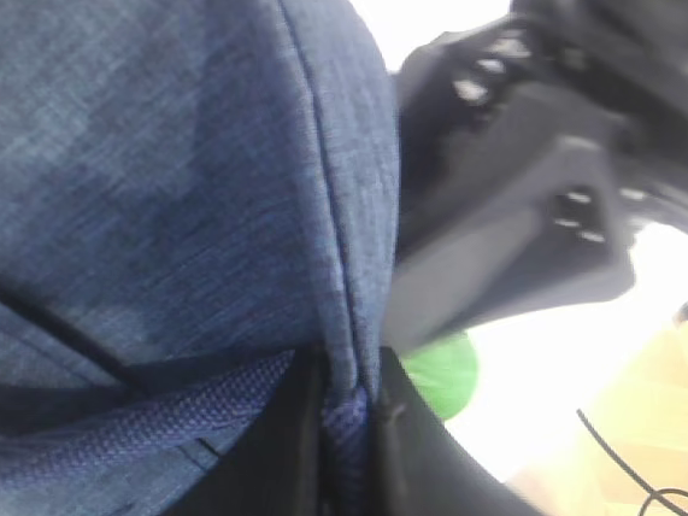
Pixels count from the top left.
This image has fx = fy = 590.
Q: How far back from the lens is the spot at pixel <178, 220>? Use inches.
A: About 4.4 in
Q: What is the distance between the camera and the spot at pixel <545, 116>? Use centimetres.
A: About 12.7 cm
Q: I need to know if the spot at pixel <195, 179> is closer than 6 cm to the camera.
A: No
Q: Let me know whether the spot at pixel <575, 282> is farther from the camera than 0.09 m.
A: Yes
